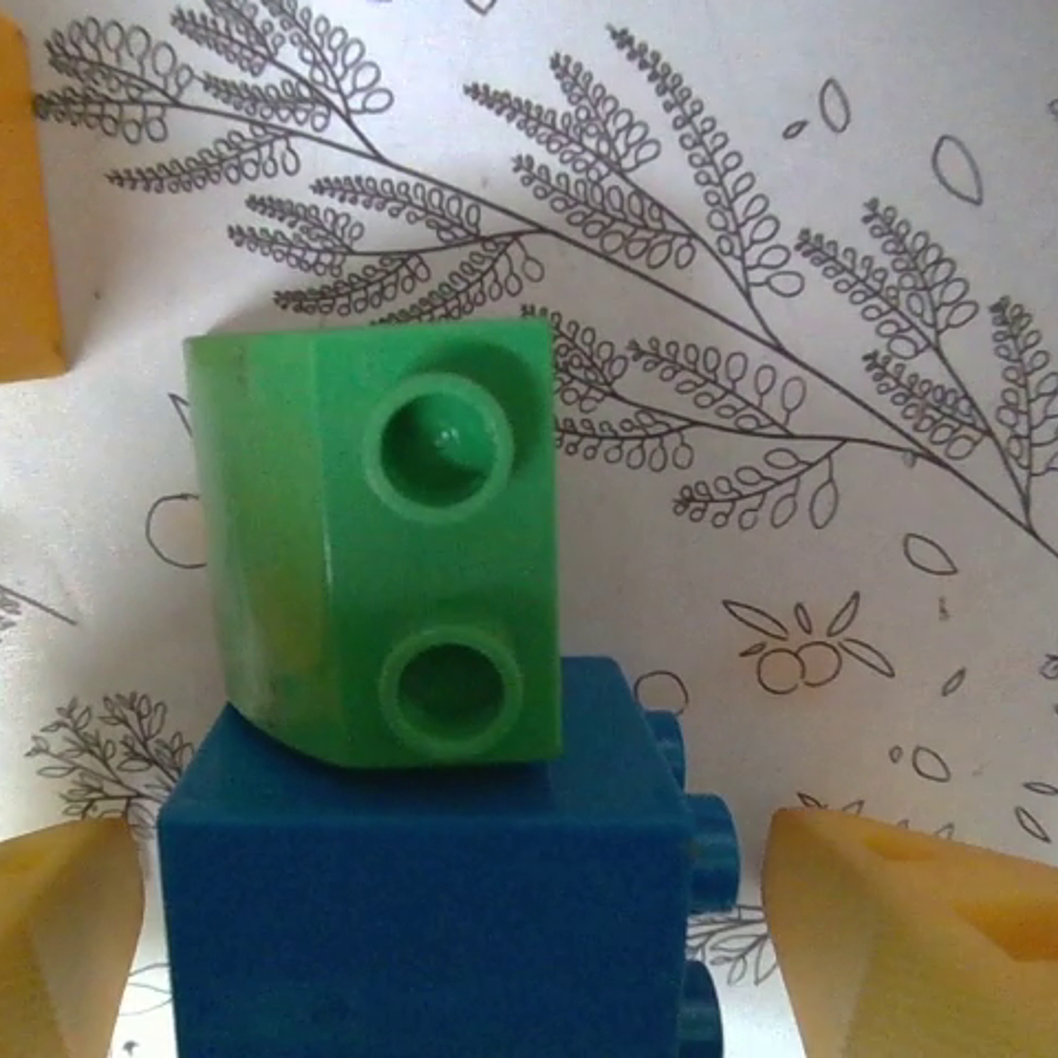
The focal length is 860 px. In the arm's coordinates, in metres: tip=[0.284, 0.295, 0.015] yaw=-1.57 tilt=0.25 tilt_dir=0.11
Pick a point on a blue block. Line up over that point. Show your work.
Blue block: at (468, 913)
Going straight down, the gripper lands at: (453, 856)
Offset right in the image ≈ 0.001 m
Offset up in the image ≈ 0.013 m (as if seen from straight overhead; perspective puts the point's pixel below the landing spot)
Image right, in the arm's axes = (cos(yaw), sin(yaw)) = (cos(-1.57), sin(-1.57)) = (0.001, -1.000)
Image up, in the arm's axes = (-sin(yaw), cos(yaw)) = (1.000, 0.001)
Move = offset right × image right + offset up × image up = 0.001 × (0.001, -1.000) + 0.013 × (1.000, 0.001) = (0.013, -0.001) m
Target = tip + move = (0.284, 0.295) + (0.013, -0.001) = (0.297, 0.294) m
Length of the move = √(0.013² + (-0.001)²) = 0.013 m
Lined up before the move (within 0.02 m)? 0.013 < 0.02, so yes
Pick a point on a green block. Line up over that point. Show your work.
Green block: at (375, 461)
Going straight down, the gripper lands at: (453, 856)
Offset right in the image ≈ -0.004 m
Offset up in the image ≈ 0.046 m
Image right, in the arm's axes = (cos(yaw), sin(yaw)) = (cos(-1.57), sin(-1.57)) = (0.001, -1.000)
Image up, in the arm's axes = (-sin(yaw), cos(yaw)) = (1.000, 0.001)
Move = offset right × image right + offset up × image up = -0.004 × (0.001, -1.000) + 0.046 × (1.000, 0.001) = (0.046, 0.004) m
Target = tip + move = (0.284, 0.295) + (0.046, 0.004) = (0.330, 0.299) m
Length of the move = √(0.046² + 0.004²) = 0.046 m
Lined up before the move (within 0.02 m)? 0.046 ≥ 0.02, so no
